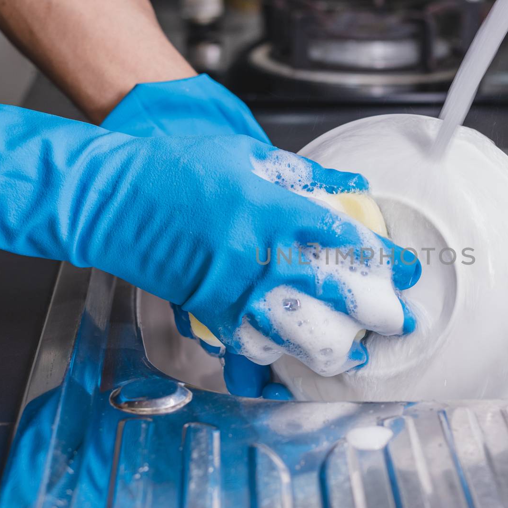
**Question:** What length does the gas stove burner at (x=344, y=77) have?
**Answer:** 20.7cm

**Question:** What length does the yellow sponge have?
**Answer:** 12.4cm

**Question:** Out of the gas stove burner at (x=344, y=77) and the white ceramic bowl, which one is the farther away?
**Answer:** The gas stove burner

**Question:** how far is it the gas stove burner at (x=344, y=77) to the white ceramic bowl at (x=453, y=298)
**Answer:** 56.8cm

